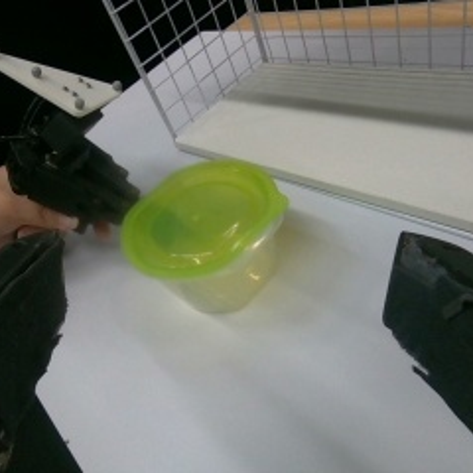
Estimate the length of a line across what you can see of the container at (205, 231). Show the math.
Real size ≈ 10.3 cm
Edges: (154, 188), (273, 268)
Apparent size = √((273 - 154)² + (268 - 188)²) = 143 px
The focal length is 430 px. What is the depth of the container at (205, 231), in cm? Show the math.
Distance from the camera = focal length · real size / apparent size = 430 · 10.3 / 143 = 31.0 cm
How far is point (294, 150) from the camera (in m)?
0.359
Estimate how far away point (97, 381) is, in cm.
29.0
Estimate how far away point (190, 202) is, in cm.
30.5
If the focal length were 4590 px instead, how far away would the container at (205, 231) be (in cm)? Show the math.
Distance from the camera = focal length · real size / apparent size = 4590 · 10.3 / 143 = 330.6 cm
